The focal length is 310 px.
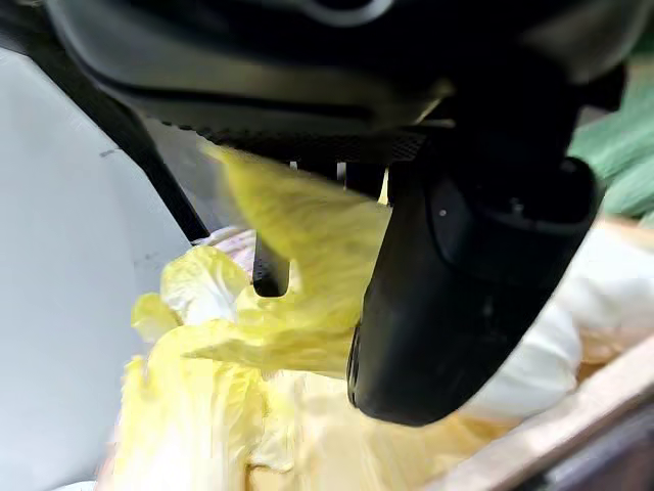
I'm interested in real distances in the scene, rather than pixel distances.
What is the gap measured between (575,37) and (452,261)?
0.033 metres

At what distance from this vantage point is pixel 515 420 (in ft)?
0.542

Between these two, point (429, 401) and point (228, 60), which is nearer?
point (228, 60)

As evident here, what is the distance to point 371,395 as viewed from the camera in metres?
0.084

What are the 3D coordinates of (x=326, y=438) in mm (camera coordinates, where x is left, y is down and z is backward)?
(10, 118, -204)

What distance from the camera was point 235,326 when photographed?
12.8 centimetres

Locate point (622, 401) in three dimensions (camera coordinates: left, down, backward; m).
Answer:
(-0.133, 0.069, -0.148)

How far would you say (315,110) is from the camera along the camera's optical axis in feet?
0.171

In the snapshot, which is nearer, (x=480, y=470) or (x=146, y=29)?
(x=146, y=29)

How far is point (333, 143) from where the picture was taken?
0.224 feet

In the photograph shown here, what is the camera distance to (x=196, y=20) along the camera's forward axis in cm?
3.8

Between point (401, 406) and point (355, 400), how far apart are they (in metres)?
0.019

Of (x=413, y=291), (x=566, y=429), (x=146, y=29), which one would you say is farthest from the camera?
(x=566, y=429)

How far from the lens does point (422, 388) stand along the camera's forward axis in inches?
2.91

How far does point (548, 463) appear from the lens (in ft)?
0.497

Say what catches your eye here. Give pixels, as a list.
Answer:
- yellow cabbage (297, 257)

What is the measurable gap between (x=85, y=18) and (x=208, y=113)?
1.9cm

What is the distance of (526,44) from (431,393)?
0.226ft
